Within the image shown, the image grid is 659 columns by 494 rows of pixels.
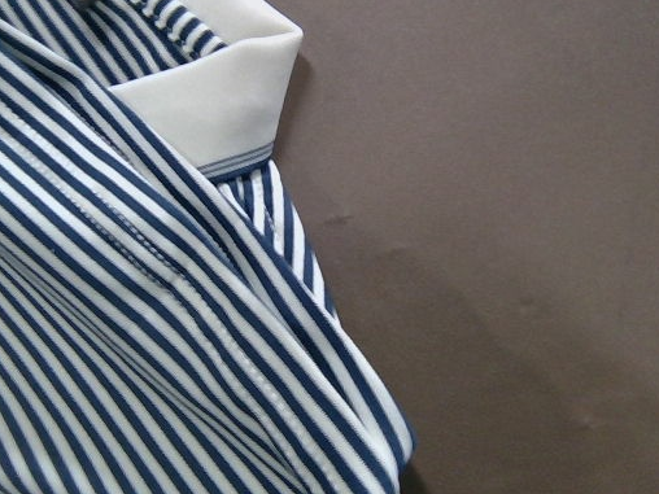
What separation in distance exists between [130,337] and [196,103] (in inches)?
2.97

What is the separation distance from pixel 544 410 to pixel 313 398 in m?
0.068

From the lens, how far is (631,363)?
0.171 meters

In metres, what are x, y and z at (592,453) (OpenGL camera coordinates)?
(0.073, -0.057, -0.169)

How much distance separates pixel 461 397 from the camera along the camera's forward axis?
0.578 feet

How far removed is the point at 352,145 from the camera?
19.0 cm

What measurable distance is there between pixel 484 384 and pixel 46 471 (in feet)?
0.420

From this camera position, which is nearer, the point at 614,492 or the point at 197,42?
the point at 614,492

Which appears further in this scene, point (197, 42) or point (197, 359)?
point (197, 42)

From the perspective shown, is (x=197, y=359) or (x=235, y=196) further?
(x=235, y=196)

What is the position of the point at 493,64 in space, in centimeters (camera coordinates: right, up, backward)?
(5.0, 5.6, -18.6)

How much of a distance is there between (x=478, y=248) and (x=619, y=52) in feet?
0.235

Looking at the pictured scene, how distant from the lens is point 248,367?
155 millimetres

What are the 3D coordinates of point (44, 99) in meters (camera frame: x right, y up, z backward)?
(-0.086, 0.045, -0.177)

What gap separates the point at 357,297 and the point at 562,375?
2.44 inches

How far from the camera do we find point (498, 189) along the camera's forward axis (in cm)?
18.2

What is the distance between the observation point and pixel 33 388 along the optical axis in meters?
0.177

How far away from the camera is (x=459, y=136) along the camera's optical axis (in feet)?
0.608

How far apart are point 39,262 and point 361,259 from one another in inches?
3.66

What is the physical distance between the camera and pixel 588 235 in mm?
176

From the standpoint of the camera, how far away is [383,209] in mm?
186
